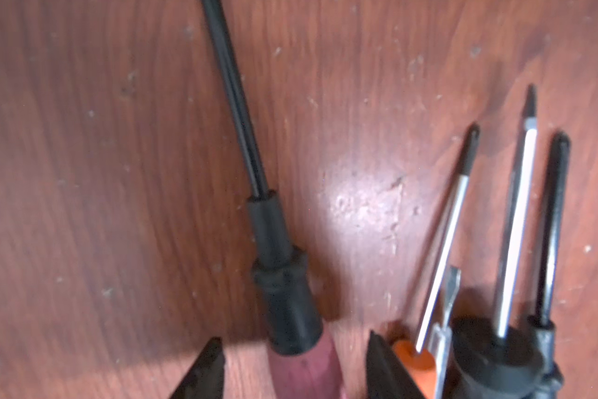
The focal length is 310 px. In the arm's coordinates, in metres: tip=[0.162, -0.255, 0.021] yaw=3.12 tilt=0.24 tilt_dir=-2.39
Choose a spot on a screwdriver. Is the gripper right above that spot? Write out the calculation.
Screwdriver: at (303, 357)
Going straight down, the gripper lands at: (300, 342)
Gap right in the image ≈ -0.001 m
Gap up in the image ≈ 0.001 m
Image right, in the arm's axes = (cos(yaw), sin(yaw)) = (cos(3.12), sin(3.12)) = (-1.000, 0.022)
Image up, in the arm's axes = (-sin(yaw), cos(yaw)) = (-0.022, -1.000)
Move = gap right × image right + gap up × image up = -0.001 × (-1.000, 0.022) + 0.001 × (-0.022, -1.000) = (0.001, -0.001) m
Goal = tip + move = (0.162, -0.255) + (0.001, -0.001) = (0.163, -0.256) m
Distance to move = √(0.001² + (-0.001)²) = 0.001 m
Lined up (within 0.02 m)? 0.001 < 0.02, so yes
